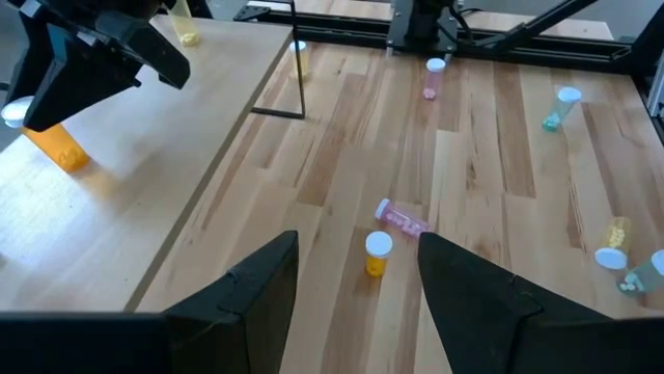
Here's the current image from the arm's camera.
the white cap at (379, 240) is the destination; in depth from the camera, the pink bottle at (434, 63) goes closer
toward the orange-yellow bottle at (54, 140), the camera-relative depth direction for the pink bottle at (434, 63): closer
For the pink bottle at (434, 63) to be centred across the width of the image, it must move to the left.
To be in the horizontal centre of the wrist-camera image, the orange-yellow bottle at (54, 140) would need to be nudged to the right.
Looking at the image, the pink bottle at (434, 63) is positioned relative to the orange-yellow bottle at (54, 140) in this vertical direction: up.
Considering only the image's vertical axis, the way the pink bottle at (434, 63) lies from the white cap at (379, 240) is up.
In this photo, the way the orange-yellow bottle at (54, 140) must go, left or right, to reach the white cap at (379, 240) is right.
